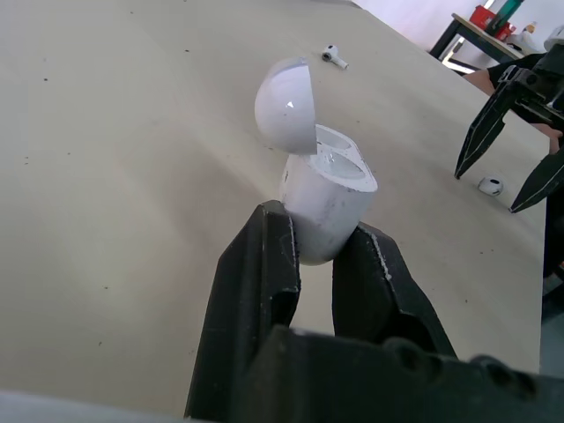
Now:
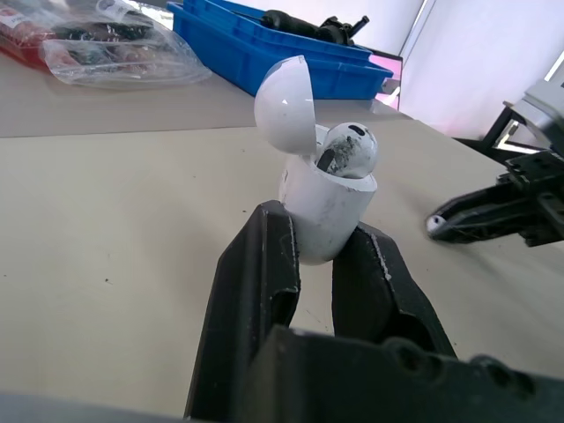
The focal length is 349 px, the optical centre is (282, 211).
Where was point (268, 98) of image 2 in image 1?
moved
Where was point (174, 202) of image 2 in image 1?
[110, 31]
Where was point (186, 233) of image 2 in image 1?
[124, 57]
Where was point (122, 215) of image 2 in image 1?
[50, 32]
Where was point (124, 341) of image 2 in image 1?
[67, 131]
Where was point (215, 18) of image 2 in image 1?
out of view
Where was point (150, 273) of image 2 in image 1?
[88, 83]
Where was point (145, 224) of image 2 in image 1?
[79, 43]
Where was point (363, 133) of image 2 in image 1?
moved
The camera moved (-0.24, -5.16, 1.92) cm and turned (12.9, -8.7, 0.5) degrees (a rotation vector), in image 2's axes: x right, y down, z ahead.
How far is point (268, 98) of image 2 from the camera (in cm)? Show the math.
Match in image 1: it moved, so can't triangulate
Depth by eye ≈ 7.2 cm
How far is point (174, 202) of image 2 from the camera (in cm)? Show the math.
Match in image 1: (110, 31)
Lens distortion: small
Corrected for the turn = (110, 31) rotated by (-12.9, 8.7, -0.5) degrees = (181, 130)
Disparity in y = 130 - 202 = -72 px
Pixels from centre = 130 - 211 = -81 px
Depth = (focal length × move down - pixels from centre × move ahead) / disparity = (349 × (-5.16) - (-81) × 1.92) / (-72) = (-1800.84 - (-155.52)) / (-72) = -1645.32 / (-72) = 22.9 cm
